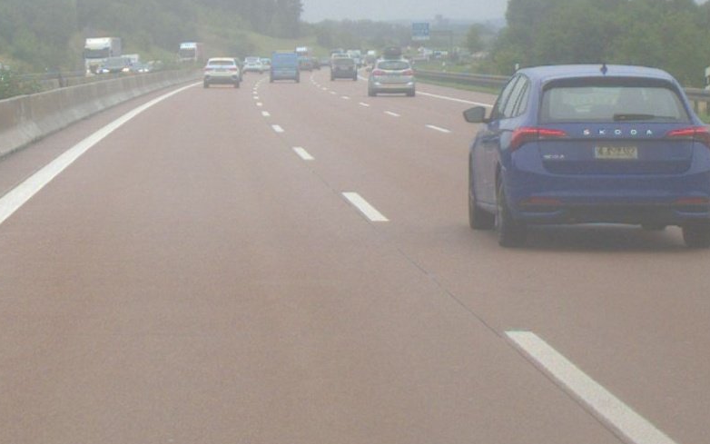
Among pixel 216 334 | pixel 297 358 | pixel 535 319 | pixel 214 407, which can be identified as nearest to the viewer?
pixel 214 407

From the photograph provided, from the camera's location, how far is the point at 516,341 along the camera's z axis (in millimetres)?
17131

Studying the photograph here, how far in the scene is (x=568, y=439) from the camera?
1270 centimetres

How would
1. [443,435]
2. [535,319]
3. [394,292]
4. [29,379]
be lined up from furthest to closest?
[394,292], [535,319], [29,379], [443,435]

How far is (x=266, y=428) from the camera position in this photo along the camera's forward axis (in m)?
13.0

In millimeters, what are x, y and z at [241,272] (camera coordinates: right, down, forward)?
(-816, 363, 22235)

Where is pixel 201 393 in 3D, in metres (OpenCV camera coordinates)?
(-0.71, 0.79, 14.35)

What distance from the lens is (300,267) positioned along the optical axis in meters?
22.9

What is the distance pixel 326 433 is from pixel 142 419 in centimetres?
88

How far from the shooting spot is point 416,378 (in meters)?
15.1

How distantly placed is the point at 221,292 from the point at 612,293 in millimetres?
2560

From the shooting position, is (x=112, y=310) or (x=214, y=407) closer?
(x=214, y=407)

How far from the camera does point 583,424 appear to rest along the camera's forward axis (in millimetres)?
13203

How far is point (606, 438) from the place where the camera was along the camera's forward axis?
12.8 m

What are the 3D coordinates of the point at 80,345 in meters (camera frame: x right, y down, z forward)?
(-1.46, 0.65, 16.57)

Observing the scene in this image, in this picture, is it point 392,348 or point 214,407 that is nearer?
point 214,407

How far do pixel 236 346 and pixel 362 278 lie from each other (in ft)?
17.1

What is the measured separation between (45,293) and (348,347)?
3.90 meters

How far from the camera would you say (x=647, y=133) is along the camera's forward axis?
22.9m

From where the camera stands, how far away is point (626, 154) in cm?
2291

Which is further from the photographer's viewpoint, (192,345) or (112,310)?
(112,310)

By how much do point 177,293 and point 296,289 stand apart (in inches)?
41.2

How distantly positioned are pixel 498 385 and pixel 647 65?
28.0 ft
